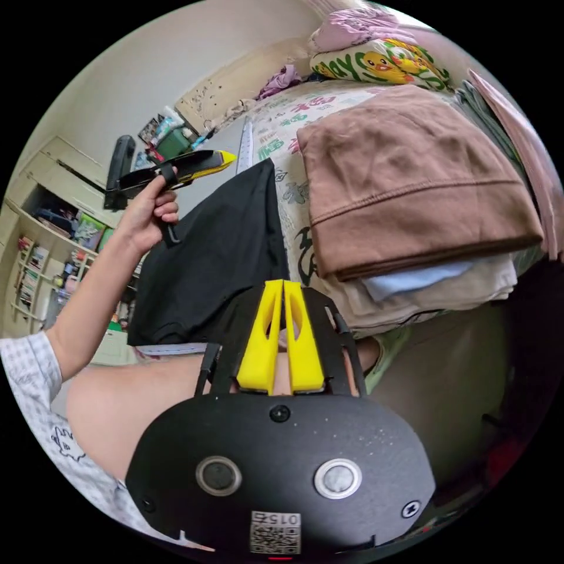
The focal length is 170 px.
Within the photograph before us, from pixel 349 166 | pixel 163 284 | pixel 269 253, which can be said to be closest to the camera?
pixel 349 166

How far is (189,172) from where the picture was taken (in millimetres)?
195

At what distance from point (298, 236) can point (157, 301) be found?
1.272 feet

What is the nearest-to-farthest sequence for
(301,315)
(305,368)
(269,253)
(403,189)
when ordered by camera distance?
1. (305,368)
2. (301,315)
3. (403,189)
4. (269,253)

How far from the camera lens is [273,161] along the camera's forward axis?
14.75 inches

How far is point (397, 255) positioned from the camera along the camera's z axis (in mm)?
139

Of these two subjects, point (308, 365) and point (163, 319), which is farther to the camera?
point (163, 319)

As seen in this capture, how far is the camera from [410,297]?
16.1cm

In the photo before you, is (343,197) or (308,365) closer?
(308,365)

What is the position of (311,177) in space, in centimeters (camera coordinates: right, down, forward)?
(4.4, -17.1, 22.6)

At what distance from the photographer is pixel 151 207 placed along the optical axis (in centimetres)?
18.2

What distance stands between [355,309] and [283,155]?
43.0 centimetres

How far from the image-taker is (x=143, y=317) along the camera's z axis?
378mm

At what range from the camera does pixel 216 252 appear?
0.308 metres

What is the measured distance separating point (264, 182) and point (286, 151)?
0.521 feet

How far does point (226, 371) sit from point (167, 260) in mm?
465

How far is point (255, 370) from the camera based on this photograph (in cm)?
6.2

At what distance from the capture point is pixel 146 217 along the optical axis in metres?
0.184

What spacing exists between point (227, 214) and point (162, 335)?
0.326 m

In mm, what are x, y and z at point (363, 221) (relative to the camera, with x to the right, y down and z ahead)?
(87, -70, 159)

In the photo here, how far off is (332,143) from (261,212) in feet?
0.573

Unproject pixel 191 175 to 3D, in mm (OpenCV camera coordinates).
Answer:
(-142, -171, 202)

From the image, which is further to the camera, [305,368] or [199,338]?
[199,338]
